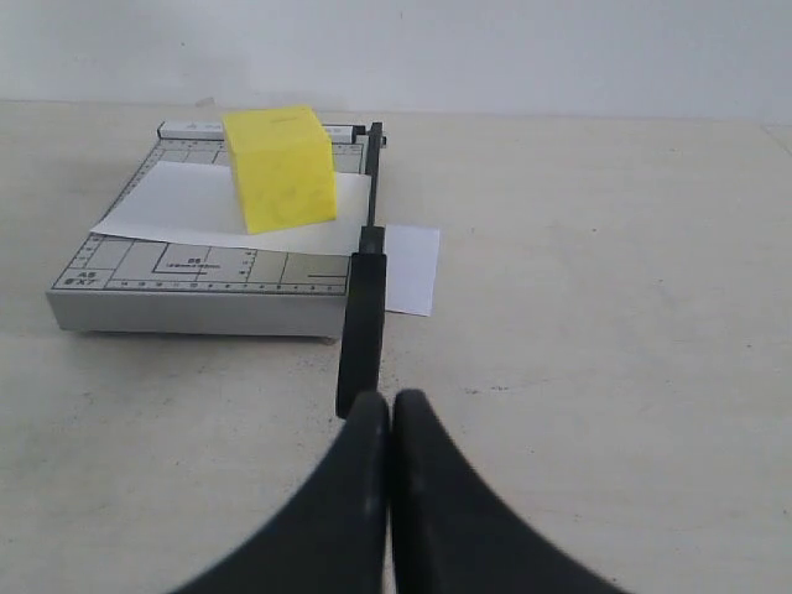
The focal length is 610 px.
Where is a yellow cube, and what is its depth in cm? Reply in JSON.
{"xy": [279, 147], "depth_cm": 37.6}
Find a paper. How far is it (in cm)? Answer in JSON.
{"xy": [182, 203], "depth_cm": 43.5}
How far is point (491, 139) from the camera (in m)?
0.610
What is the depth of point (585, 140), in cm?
60.9
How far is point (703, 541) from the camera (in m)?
0.278
